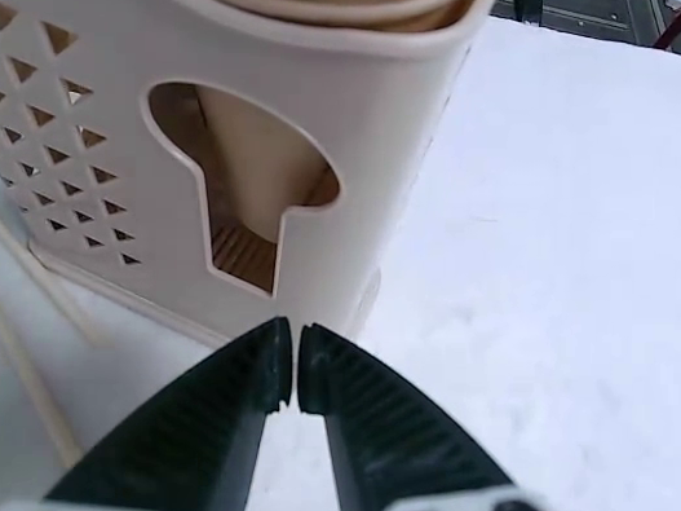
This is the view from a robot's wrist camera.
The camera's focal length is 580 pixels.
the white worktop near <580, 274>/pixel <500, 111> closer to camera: the white worktop near <580, 274>
